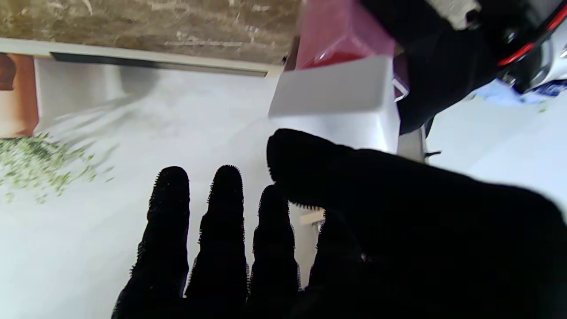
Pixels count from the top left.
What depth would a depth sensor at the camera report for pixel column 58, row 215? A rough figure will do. 469 millimetres
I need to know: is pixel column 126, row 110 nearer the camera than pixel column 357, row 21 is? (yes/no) no
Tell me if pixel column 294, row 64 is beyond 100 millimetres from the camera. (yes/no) yes
